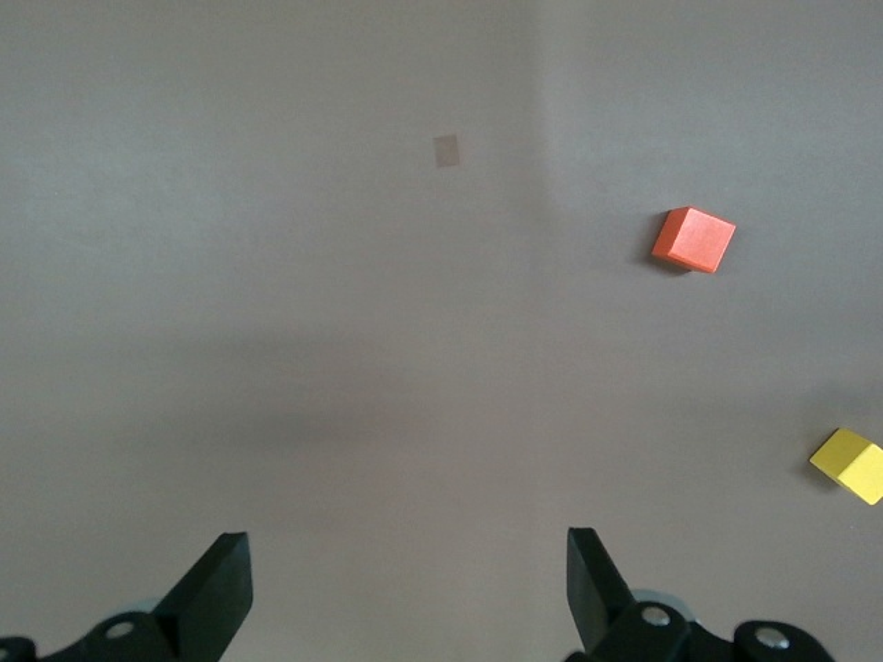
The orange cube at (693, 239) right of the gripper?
Yes.
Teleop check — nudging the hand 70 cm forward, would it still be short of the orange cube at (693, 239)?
No.
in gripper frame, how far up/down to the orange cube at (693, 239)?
12.4 cm up.
